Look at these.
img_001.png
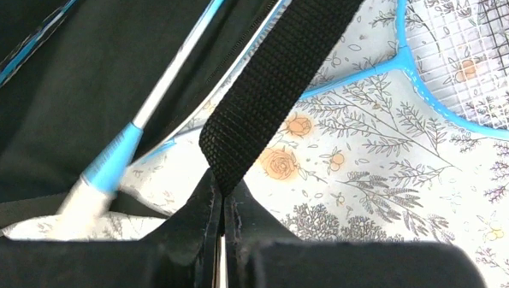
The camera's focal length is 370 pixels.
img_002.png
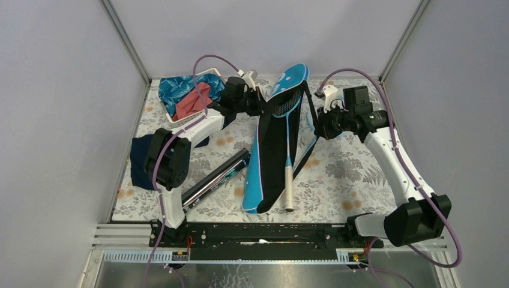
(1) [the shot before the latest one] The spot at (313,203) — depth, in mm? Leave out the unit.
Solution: 344
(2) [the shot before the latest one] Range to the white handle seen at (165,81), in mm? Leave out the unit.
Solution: 326
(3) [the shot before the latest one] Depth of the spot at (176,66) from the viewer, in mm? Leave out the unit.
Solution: 324
